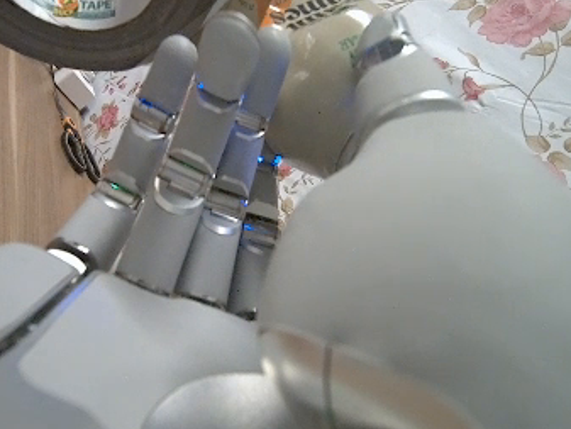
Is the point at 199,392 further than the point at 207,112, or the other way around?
the point at 207,112

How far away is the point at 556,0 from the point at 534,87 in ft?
0.349

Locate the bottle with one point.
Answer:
(304, 19)

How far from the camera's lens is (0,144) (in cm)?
40.8

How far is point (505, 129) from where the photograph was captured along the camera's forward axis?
44.7cm

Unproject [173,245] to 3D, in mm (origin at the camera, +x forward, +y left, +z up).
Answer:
(98, 31, -8)

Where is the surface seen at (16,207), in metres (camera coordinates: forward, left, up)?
(0.375, 0.308, 0.007)

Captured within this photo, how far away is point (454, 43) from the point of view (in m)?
0.505

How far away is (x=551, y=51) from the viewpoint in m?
0.467

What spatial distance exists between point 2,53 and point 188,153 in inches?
26.68

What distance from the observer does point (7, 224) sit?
1.133ft

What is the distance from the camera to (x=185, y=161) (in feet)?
0.341

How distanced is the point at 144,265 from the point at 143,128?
0.045 meters

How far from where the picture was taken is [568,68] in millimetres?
456

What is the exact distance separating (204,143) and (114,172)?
0.099 ft

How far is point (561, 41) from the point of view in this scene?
1.538 feet
